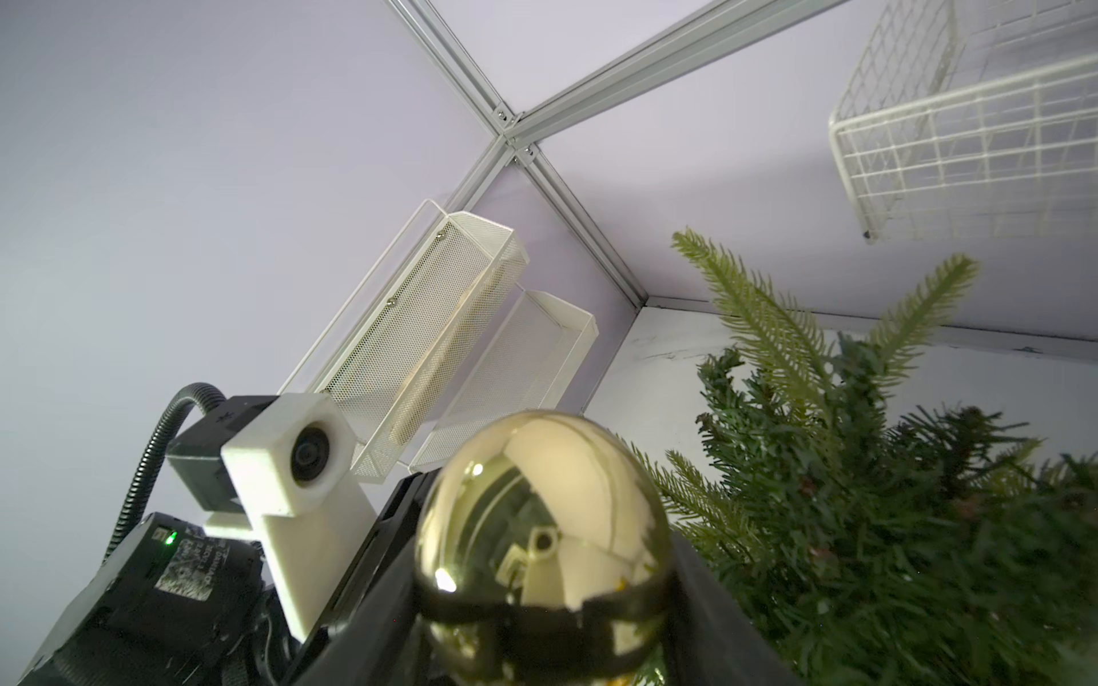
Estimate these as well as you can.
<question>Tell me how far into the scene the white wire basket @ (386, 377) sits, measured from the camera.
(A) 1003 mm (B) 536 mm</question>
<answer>(B)</answer>
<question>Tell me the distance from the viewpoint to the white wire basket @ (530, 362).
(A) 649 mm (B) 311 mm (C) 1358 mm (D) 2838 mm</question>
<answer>(A)</answer>
